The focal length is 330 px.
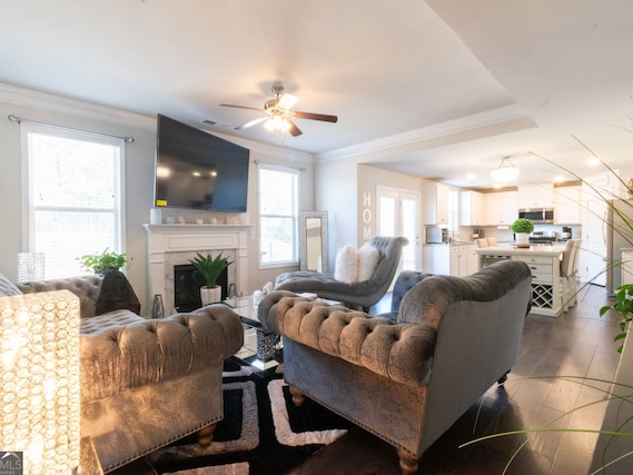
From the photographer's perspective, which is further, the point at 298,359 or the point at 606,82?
the point at 606,82

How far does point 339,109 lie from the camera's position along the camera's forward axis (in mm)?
3833

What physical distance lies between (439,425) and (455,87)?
9.75 ft

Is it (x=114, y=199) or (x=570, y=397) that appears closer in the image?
(x=570, y=397)

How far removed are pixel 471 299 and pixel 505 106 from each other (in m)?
3.11

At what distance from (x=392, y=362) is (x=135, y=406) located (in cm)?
116

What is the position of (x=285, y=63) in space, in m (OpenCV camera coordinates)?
(-0.27, -1.47, 2.81)

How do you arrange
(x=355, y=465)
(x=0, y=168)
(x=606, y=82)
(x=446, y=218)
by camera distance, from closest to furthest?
1. (x=355, y=465)
2. (x=606, y=82)
3. (x=0, y=168)
4. (x=446, y=218)

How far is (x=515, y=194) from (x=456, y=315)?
27.0 feet

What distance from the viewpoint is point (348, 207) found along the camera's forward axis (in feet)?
18.4

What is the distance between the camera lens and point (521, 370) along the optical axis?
2709 mm

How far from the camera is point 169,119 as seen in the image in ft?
11.9

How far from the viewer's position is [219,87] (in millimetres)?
3231

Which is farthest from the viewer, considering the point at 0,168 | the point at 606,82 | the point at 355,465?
the point at 0,168

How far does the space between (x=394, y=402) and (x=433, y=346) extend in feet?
1.29

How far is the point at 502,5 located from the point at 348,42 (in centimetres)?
106

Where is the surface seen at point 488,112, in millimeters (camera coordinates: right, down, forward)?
(2001, -1448, 3926)

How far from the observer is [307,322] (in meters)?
1.72

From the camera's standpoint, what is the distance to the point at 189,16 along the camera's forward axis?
223 centimetres

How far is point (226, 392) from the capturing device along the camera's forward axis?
2.35 meters

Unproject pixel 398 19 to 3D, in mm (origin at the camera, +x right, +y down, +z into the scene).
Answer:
(554, -1472, 2265)

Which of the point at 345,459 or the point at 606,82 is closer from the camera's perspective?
the point at 345,459

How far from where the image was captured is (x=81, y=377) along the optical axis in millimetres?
1268
